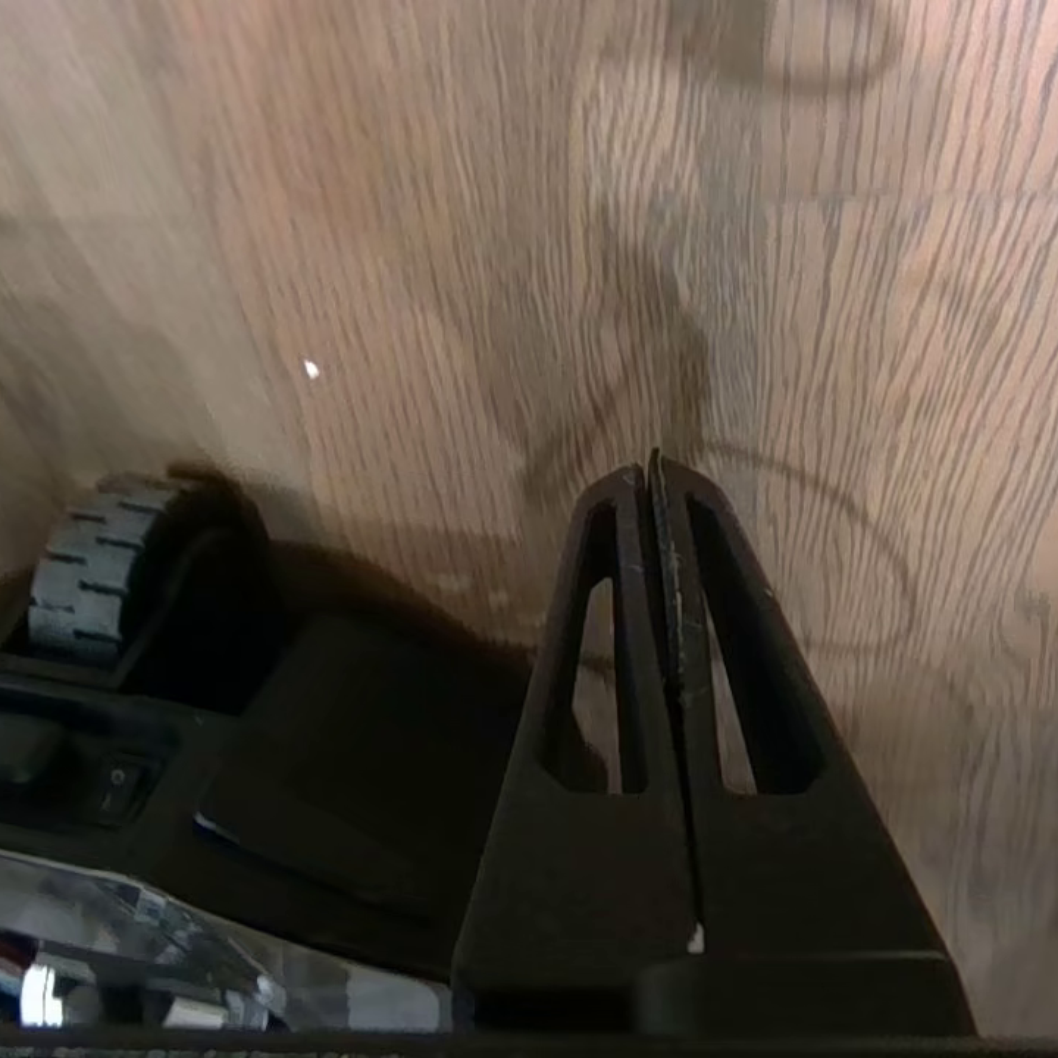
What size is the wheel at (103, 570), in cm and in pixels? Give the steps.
Real size ≈ 10.8 cm
Edges: (37, 652), (176, 481)
Size in pixels = sqrt((176 - 37)^2 + (652 - 481)^2) = 220 px
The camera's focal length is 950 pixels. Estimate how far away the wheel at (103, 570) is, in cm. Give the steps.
Depth = focal length * real size / size in pixels = 950 * 10.8 / 220 = 46.6 cm
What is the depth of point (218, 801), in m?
0.375
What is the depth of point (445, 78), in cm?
36.8
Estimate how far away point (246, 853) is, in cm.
37.0
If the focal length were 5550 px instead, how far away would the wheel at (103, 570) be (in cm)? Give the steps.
Depth = focal length * real size / size in pixels = 5550 * 10.8 / 220 = 272.5 cm
